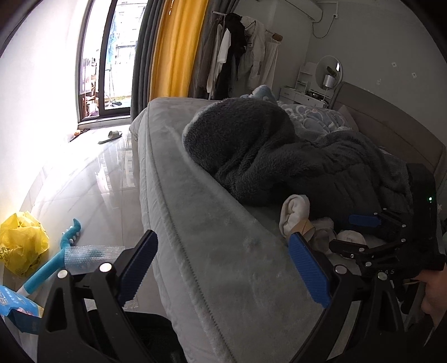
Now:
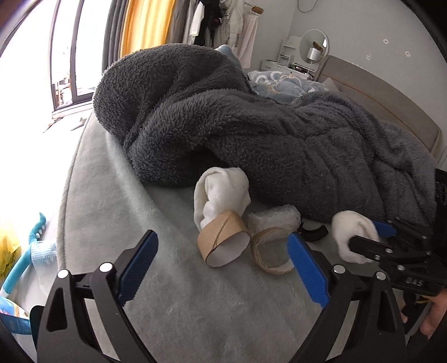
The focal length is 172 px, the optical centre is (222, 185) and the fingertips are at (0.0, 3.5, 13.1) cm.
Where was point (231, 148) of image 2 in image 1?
[302, 183]
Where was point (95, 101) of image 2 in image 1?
[192, 134]
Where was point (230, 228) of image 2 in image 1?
[307, 228]
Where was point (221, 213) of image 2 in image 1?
[302, 219]
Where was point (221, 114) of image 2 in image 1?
[300, 165]
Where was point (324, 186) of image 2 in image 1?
[346, 205]
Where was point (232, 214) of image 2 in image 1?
[307, 220]
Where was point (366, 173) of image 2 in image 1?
[372, 196]
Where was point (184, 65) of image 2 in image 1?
[267, 122]
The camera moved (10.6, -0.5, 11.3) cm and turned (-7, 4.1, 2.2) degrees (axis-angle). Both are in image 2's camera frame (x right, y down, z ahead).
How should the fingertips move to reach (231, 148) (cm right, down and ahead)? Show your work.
Match in image 1: (302, 183)
Lens distortion: too large to triangulate
Estimated depth ≈ 16.0 cm
Right of the camera = (x - centre x) × depth / focal length = (231 - 222) × 16.0 / 172 = 0.8 cm
Down from the camera = (y - centre y) × depth / focal length = (148 - 185) × 16.0 / 172 = -3.4 cm
From the fingertips = (right, down, depth) - fingertips = (0.8, -3.4, 16.0) - (0.0, 3.5, 13.1) = (0.8, -6.9, 2.9) cm
Is that point where the fingertips would close? no
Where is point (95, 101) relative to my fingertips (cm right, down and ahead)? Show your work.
Match in image 1: (192, 134)
Lens distortion: too large to triangulate
Estimated depth ≈ 18.5 cm
Right of the camera ≈ -19.2 cm
Down from the camera ≈ -12.8 cm
From the fingertips = (right, down, depth) - fingertips = (-19.2, -12.8, 18.5) - (0.0, 3.5, 13.1) = (-19.2, -16.3, 5.4) cm
Is that point where the fingertips would close? no
